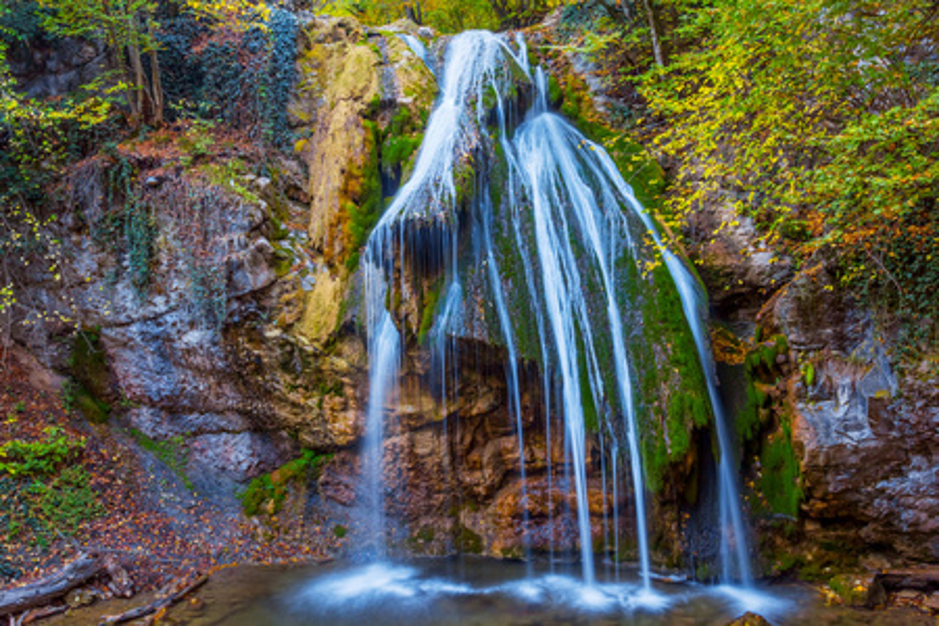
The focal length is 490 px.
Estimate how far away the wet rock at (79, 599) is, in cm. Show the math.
Opposite edges: (65, 602), (97, 594)
Actual size ~ 35.7 cm
Apparent size = sqrt((97 - 65)**2 + (602 - 594)**2) = 33 px
Depth = focal length * actual size / apparent size = 490 * 35.7 / 33 = 530.1 cm
